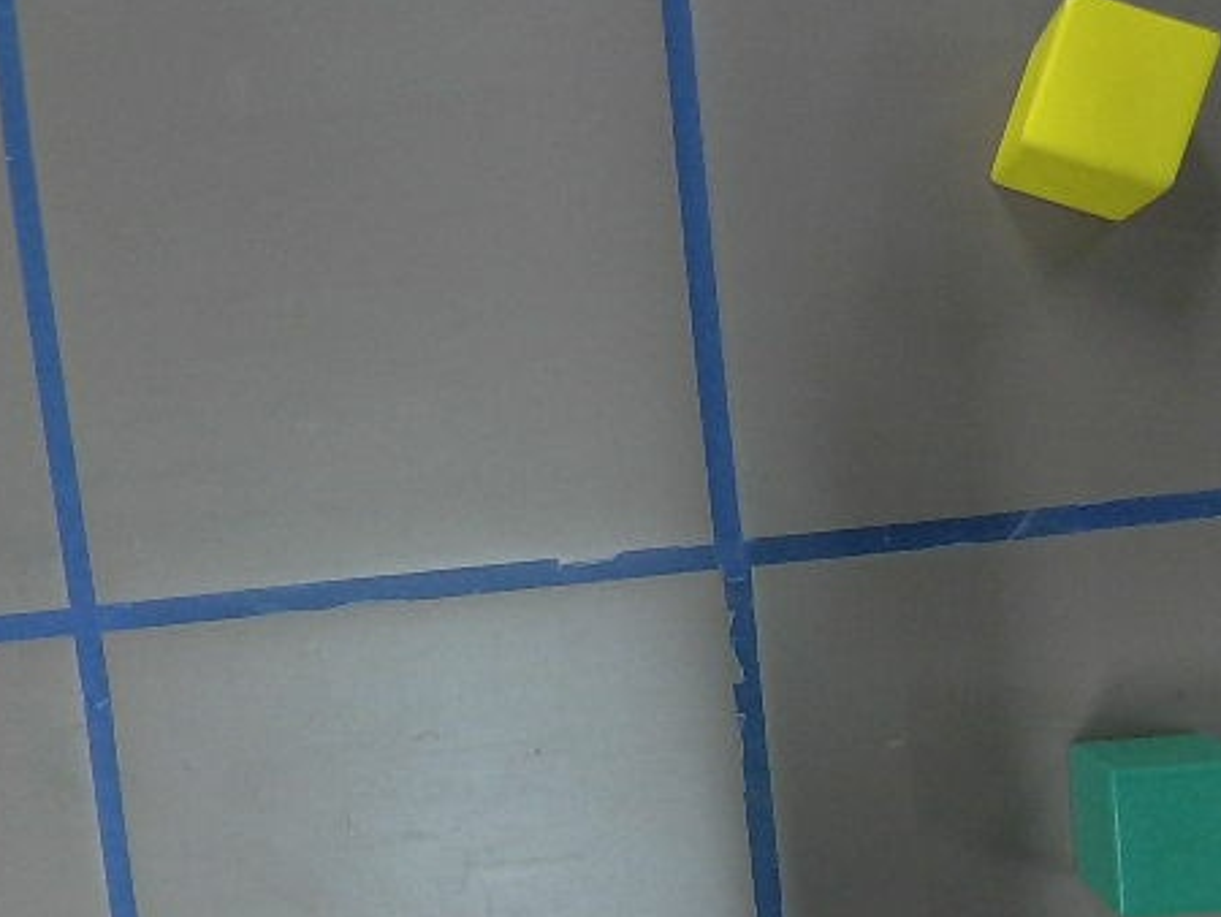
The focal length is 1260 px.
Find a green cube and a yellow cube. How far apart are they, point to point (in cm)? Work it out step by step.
Green cube: pixel (1165, 807), depth: about 40.6 cm
Yellow cube: pixel (1119, 74), depth: about 38.9 cm
Gap across the image: about 23.0 cm
Depth gap = 40.6 - 38.9 = 1.7 cm
Straight-line distance = sqrt(gap across the image^2 + depth gap^2) = sqrt(23.0^2 + 1.7^2) = 23.1 cm
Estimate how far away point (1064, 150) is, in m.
0.392
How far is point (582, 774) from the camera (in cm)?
46.4
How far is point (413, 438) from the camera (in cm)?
45.7
